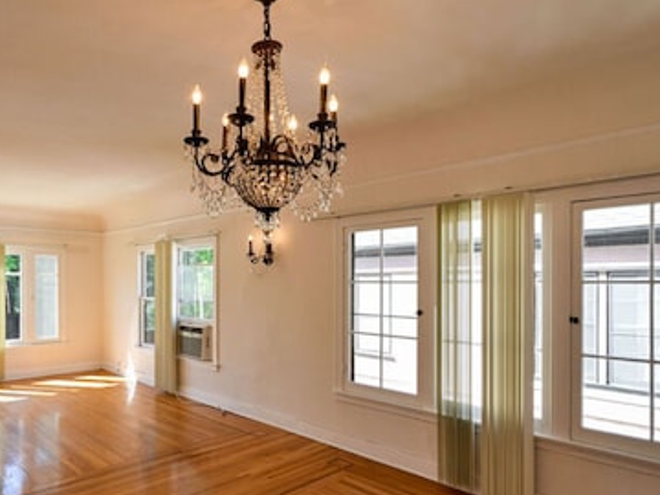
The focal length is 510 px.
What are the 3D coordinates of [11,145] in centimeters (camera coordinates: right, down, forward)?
(-282, -91, 417)

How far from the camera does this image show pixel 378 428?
14.3 ft

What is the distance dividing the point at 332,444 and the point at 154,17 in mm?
3765

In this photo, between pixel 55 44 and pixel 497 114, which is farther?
pixel 497 114

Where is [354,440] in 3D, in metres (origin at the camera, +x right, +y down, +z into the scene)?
(0.20, 1.74, 4.50)

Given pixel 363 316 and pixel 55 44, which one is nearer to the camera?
pixel 55 44

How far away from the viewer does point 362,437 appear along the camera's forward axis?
4458 millimetres

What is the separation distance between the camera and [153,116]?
372 centimetres

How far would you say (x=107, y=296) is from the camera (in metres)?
7.96

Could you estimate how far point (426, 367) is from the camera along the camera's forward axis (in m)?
4.13

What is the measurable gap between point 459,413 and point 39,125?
3.88 metres

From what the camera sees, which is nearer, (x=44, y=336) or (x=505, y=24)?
(x=505, y=24)

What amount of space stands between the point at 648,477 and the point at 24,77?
4379 mm

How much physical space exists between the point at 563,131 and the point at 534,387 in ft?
5.48

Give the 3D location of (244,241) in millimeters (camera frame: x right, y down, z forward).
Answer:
(-970, -59, 5581)

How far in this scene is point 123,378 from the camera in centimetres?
733

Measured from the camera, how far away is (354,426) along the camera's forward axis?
178 inches

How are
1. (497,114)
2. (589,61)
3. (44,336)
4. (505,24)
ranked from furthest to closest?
(44,336)
(497,114)
(589,61)
(505,24)

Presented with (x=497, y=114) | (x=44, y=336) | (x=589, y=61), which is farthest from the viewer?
(x=44, y=336)

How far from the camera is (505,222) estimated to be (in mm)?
3763

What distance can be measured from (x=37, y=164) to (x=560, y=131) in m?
4.50

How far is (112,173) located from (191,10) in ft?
11.4

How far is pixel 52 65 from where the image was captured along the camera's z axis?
9.11 feet
